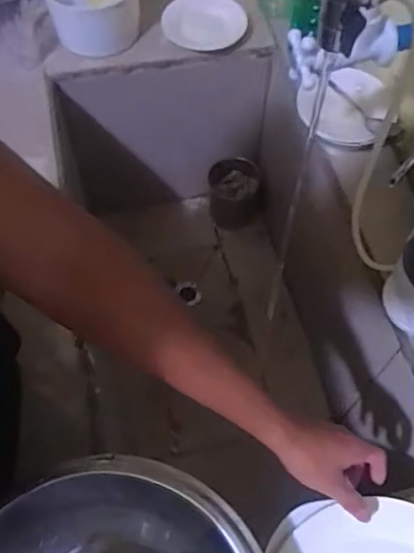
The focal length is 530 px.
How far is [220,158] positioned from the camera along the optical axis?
47.50 inches

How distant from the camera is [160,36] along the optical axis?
964 mm

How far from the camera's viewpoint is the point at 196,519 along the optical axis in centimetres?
49.4

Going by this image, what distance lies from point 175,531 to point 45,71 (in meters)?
0.789

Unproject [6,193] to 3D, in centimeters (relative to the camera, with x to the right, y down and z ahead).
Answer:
(-12.2, -4.9, 33.2)

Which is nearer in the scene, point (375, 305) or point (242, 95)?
point (375, 305)

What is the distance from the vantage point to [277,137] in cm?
106.0

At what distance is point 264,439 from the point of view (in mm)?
484

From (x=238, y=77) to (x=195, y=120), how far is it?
0.497 feet

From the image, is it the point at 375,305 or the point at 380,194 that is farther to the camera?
the point at 380,194

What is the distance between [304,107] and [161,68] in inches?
13.19

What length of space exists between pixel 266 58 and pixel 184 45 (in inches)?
5.76

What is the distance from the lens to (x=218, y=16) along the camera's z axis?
3.273 ft

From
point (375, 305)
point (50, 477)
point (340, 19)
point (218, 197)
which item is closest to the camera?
point (340, 19)

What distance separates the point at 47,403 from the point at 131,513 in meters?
0.202

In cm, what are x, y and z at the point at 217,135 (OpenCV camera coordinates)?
(2.3, -30.0, 117.3)

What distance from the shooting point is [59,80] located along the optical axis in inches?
37.99

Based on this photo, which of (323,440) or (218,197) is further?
(218,197)

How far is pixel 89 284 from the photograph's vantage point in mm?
371

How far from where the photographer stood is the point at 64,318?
0.406m

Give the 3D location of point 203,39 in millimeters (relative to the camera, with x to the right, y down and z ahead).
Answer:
(-5, -408, 955)

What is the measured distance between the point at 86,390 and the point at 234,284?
57.6cm

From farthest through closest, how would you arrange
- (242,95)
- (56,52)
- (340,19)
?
(242,95) → (56,52) → (340,19)
